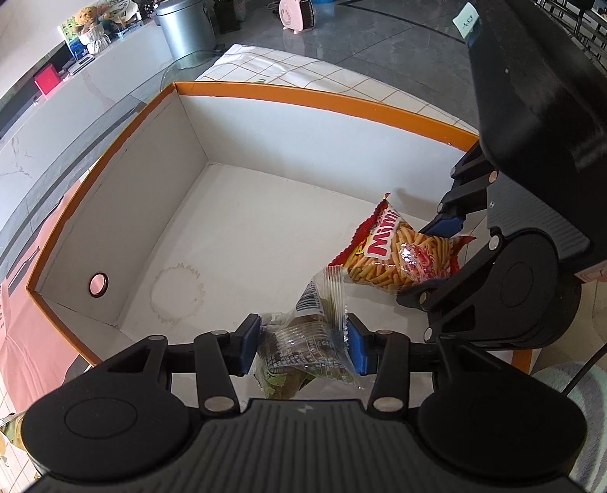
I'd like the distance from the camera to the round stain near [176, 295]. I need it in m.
0.232 meters
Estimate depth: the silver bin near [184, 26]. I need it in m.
1.002 meters
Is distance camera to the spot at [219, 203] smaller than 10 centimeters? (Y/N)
N
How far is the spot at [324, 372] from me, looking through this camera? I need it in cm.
12.7 centimeters
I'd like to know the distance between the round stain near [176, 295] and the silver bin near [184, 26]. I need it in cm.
143.6 centimeters
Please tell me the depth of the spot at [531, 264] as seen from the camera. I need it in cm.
7.9 centimeters
